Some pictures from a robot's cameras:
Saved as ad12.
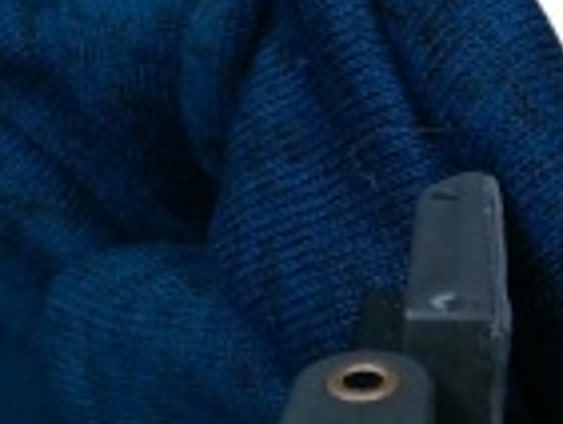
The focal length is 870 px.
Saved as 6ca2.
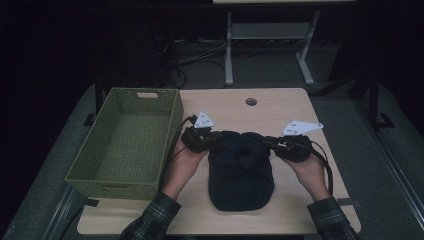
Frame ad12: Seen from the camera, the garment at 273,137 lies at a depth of 10 centimeters.
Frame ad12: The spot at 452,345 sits 7 centimeters from the camera.
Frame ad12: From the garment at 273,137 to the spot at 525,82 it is 3 centimeters.
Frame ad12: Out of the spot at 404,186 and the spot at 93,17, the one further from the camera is the spot at 93,17.
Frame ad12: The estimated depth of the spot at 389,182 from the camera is 10 centimeters.
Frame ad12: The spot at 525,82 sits 9 centimeters from the camera.
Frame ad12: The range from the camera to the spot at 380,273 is 10 centimeters.
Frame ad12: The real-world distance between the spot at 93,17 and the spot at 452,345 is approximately 7 centimeters.
